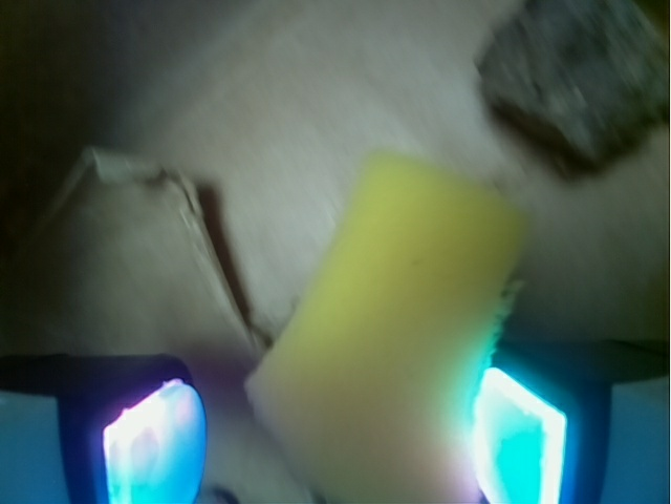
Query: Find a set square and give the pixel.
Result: No set square in view, so I can't say.
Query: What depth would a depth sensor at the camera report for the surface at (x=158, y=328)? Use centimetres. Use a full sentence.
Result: The surface at (x=158, y=328) appears at a camera distance of 9.2cm.
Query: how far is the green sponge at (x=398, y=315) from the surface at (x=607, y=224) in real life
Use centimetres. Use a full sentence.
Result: The surface at (x=607, y=224) and the green sponge at (x=398, y=315) are 4.9cm apart.
